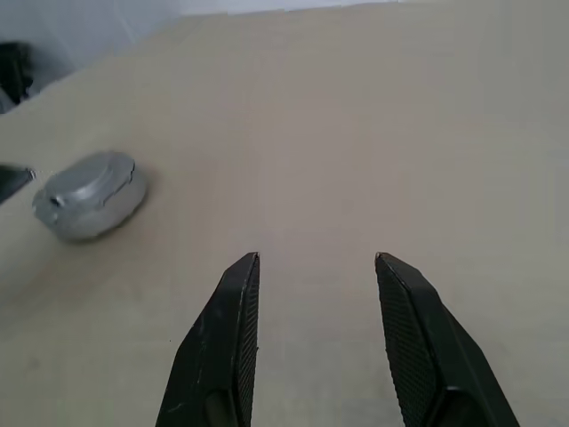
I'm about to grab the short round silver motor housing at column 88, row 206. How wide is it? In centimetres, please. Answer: 8.3cm
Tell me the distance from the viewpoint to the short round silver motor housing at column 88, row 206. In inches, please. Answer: 10.7in
